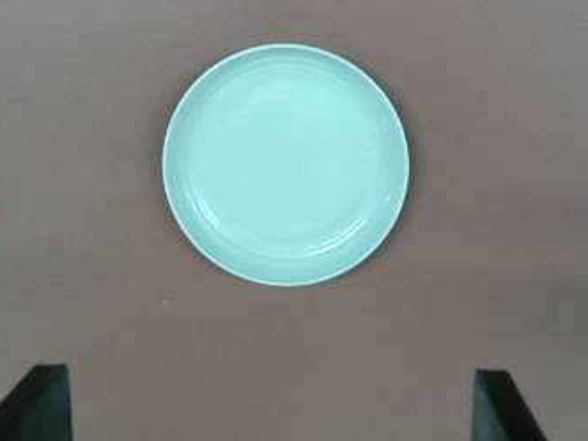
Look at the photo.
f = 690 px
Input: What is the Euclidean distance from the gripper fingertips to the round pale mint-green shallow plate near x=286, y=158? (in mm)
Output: 411mm in a straight line.
